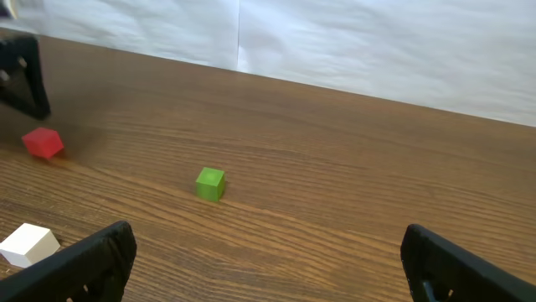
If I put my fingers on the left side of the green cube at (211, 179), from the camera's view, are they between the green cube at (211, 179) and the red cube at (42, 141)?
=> yes
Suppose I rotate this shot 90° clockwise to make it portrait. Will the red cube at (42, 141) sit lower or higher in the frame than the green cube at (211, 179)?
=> higher
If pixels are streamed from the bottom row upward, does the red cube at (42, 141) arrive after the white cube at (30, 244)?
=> yes
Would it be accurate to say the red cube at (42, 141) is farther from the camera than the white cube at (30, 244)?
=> yes
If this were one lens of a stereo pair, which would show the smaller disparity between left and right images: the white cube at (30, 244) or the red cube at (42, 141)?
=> the red cube
